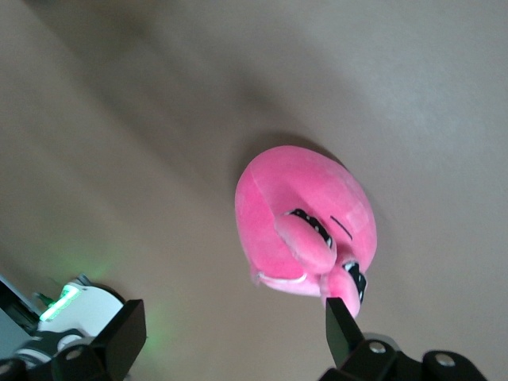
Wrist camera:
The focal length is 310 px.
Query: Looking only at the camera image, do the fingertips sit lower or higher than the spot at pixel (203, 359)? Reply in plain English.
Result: In the camera image, the fingertips appear higher than the spot at pixel (203, 359).
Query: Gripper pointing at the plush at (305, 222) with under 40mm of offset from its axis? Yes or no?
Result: no
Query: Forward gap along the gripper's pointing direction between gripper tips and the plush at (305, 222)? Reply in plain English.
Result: Roughly 96mm ahead of the tips.
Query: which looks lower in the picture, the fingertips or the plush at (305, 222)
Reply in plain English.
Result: The fingertips are lower in the picture.
